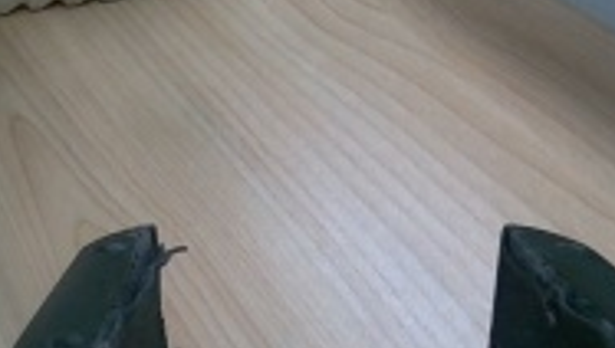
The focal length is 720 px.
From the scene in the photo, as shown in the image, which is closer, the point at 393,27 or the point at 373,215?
the point at 373,215

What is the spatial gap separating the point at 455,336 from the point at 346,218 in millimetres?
48

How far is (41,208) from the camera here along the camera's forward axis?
233mm

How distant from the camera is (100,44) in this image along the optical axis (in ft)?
0.908

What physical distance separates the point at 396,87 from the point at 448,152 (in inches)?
1.28

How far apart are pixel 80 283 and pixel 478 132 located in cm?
16.7

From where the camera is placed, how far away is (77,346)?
0.069 m

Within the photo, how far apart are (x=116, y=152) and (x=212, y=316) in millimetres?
74

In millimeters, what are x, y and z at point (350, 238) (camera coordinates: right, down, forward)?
(12, 19, 211)

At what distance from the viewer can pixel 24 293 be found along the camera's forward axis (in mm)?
215

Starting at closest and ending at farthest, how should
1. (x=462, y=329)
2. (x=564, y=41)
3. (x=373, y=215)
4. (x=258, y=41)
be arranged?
(x=462, y=329) < (x=373, y=215) < (x=564, y=41) < (x=258, y=41)

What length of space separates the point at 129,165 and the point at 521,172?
0.125 meters

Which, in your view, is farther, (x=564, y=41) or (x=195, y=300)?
(x=564, y=41)

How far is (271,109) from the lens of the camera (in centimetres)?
24.5

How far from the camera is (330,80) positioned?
249 millimetres

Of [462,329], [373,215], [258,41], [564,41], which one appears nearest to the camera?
[462,329]

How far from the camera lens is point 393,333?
0.192 meters

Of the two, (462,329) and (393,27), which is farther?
(393,27)

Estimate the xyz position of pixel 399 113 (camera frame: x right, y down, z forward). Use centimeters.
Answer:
(2.9, -1.9, 23.6)

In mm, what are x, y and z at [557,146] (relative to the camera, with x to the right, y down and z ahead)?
(75, -8, 221)

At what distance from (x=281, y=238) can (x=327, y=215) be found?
0.051 feet

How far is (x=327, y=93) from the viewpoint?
246 millimetres

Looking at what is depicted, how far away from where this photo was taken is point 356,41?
25.8 cm
